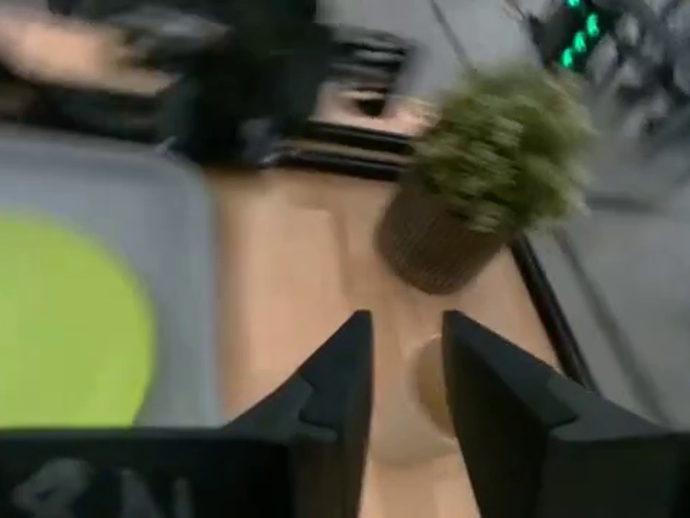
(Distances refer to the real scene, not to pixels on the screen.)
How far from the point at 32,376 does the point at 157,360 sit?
0.082 m

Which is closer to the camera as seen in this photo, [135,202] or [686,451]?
[686,451]

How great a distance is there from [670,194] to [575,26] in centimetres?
123.0

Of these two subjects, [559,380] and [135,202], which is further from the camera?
[135,202]

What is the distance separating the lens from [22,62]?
19.05 inches

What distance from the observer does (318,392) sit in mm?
68

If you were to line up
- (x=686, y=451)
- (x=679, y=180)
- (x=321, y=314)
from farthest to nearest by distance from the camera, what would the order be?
1. (x=679, y=180)
2. (x=321, y=314)
3. (x=686, y=451)

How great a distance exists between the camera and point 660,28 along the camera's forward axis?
2.731 m

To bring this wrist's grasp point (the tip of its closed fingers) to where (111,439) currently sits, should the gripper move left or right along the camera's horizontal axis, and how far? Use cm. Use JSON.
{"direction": "left", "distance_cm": 3.2}

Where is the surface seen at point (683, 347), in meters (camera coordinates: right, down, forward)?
(1.469, 0.384, 1.955)

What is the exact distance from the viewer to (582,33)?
2.924 m

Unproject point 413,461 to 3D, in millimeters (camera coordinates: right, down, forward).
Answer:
(55, 163, 374)

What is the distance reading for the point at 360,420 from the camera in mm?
86

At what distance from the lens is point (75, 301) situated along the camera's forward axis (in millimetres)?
372

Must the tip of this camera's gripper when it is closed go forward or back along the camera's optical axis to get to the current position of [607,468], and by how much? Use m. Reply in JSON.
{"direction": "back", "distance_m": 0.063}

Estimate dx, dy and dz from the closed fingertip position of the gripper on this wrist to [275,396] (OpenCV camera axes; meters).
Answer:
(-0.024, 0.001, -0.041)

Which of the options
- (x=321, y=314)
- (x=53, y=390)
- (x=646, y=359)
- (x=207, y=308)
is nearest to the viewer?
(x=53, y=390)

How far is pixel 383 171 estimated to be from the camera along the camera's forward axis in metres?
0.579

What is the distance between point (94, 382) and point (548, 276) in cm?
48.8

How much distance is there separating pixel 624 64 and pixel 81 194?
11.798 ft

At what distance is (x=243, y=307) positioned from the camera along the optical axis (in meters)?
0.423

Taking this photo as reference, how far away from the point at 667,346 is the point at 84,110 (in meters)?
2.262

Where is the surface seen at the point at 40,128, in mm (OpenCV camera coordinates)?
(-288, -123, 448)

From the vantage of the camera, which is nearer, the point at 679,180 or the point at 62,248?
the point at 62,248

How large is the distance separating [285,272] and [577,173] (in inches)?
10.80

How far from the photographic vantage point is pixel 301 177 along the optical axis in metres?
0.545

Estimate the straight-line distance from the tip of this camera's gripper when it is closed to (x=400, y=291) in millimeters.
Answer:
384
